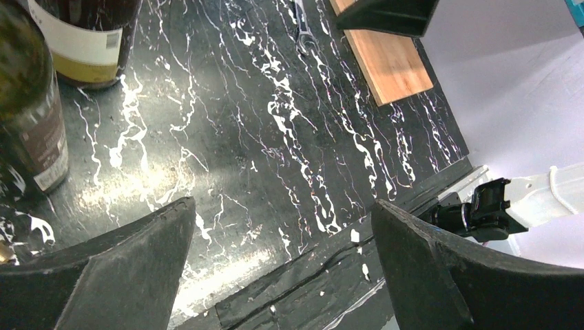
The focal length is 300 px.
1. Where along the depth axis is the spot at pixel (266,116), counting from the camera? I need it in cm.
Maybe 42.7 cm.
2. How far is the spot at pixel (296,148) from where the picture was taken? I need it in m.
Estimated at 0.443 m.
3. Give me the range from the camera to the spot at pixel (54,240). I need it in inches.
Estimated at 10.4 in.
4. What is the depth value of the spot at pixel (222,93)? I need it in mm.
Around 397 mm.
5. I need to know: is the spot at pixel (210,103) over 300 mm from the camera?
yes
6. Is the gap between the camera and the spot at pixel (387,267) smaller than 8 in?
yes
